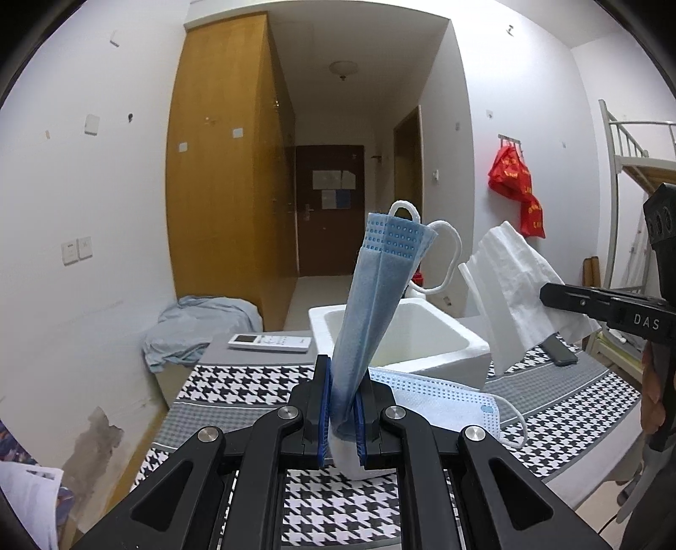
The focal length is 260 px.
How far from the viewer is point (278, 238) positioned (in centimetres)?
220.8

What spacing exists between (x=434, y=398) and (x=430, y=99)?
229.1 cm

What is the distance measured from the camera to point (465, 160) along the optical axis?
1.321m

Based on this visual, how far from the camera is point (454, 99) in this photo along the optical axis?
1.246 m

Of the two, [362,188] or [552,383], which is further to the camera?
[362,188]

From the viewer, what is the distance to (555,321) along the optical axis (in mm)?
150

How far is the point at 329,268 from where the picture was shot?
4.071 m

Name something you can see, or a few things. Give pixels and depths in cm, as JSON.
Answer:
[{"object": "remote", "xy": [271, 341], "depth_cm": 55.5}, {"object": "open foam box", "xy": [465, 338], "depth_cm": 25.8}, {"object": "tissue", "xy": [511, 287], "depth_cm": 18.0}, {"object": "folded blue face mask", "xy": [376, 296], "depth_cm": 8.4}]

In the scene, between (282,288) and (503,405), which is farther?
(282,288)

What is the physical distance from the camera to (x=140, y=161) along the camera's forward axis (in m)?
0.921

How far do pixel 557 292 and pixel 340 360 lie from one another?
17.6cm

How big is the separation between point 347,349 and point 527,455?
358mm

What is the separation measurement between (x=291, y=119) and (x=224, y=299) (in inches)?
105.34

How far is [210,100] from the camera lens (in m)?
1.082

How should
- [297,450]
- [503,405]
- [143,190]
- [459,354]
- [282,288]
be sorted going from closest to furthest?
[297,450]
[459,354]
[503,405]
[143,190]
[282,288]

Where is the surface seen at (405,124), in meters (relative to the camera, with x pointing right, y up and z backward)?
(0.667, 1.730, -2.188)

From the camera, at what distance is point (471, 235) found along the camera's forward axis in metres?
1.400

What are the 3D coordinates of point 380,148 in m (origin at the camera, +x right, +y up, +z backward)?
(0.570, 2.026, -3.192)
